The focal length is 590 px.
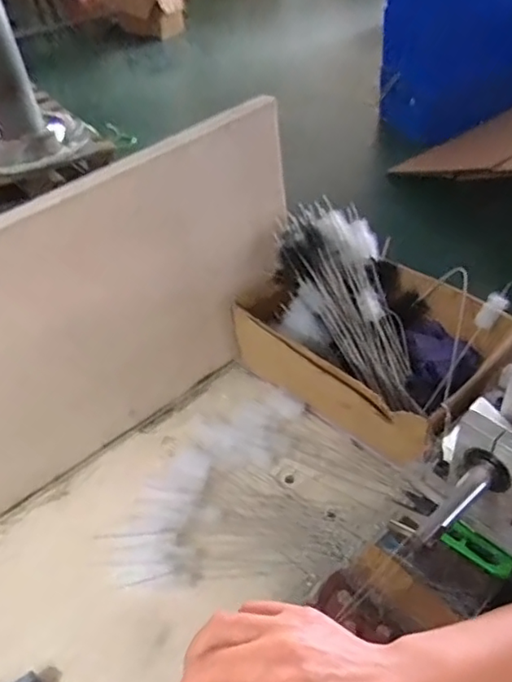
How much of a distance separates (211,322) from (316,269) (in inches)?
5.32

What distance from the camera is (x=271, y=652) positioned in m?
0.280

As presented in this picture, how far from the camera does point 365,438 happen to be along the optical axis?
630mm

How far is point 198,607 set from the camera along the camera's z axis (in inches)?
20.17

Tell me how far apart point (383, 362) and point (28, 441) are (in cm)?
38.4

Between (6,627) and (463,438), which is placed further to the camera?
(6,627)

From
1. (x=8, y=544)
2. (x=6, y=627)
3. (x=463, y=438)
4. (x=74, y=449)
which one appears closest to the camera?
(x=463, y=438)

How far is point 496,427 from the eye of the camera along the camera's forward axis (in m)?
0.413

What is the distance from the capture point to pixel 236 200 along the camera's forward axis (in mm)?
656

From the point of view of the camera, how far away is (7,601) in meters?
0.548

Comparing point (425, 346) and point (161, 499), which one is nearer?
point (161, 499)

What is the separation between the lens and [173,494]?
596mm

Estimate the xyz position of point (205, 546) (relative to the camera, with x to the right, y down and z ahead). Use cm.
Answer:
(-4.9, 19.9, 55.5)

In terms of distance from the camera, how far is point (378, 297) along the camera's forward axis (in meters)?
0.678

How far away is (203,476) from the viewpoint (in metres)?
0.606

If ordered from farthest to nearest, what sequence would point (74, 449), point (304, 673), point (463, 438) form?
1. point (74, 449)
2. point (463, 438)
3. point (304, 673)

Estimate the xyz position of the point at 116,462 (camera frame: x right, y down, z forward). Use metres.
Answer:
(-0.153, 0.136, 0.652)

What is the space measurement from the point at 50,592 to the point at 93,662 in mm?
84

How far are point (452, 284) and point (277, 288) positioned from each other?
0.202m

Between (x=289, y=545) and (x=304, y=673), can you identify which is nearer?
(x=304, y=673)

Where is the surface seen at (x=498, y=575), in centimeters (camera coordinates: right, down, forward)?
(20.1, 19.4, 45.9)

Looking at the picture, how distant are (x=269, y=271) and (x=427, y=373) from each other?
223 millimetres

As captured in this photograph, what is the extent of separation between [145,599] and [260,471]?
17.6 cm
